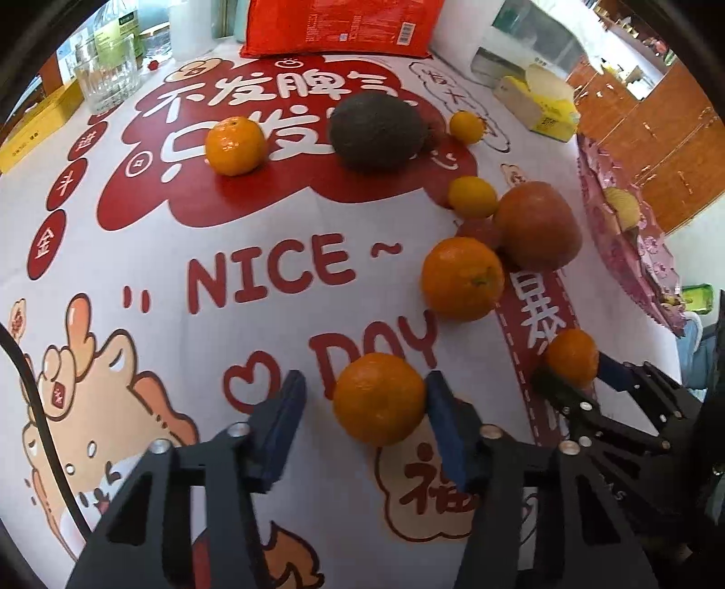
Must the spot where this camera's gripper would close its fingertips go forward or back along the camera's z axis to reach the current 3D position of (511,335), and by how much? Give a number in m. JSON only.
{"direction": "forward", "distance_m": 0.033}

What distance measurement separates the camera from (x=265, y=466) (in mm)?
65

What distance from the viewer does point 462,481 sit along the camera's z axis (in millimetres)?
62

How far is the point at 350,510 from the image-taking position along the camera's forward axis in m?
0.110

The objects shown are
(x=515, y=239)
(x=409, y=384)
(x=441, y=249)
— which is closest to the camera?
(x=409, y=384)

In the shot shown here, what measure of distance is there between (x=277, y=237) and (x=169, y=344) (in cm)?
8.3

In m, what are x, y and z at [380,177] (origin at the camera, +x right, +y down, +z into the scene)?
(0.014, -0.091, 0.181)

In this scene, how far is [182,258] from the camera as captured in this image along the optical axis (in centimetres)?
13.1

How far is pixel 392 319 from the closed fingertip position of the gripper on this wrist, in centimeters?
3.8

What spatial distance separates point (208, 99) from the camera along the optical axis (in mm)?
181

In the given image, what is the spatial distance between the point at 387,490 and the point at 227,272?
139 millimetres

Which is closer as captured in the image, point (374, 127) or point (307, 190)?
point (374, 127)

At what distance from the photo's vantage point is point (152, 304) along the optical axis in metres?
0.119

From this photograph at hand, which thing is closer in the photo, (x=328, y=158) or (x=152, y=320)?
(x=152, y=320)

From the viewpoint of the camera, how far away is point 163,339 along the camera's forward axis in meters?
0.116

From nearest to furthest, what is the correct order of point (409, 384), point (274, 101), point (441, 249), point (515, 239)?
point (409, 384) < point (441, 249) < point (515, 239) < point (274, 101)

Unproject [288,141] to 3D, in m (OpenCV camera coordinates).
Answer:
(-0.054, -0.123, 0.176)

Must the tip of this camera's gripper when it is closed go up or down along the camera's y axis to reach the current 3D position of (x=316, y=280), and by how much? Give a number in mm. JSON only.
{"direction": "up", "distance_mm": 49}

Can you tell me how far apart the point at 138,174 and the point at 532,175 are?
37.7 centimetres

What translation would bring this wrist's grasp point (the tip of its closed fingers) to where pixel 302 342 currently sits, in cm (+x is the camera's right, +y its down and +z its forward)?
(-2.8, -1.8, 0.3)

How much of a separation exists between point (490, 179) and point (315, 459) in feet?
0.836

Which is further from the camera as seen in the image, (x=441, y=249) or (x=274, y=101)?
(x=274, y=101)

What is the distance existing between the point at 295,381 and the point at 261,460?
4.3 cm

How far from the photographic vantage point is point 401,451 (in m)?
0.126

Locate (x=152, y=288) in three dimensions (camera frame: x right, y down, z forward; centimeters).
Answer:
(-11.4, -1.1, 12.2)

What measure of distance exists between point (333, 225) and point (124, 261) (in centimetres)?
13.4

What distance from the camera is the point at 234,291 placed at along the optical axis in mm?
133
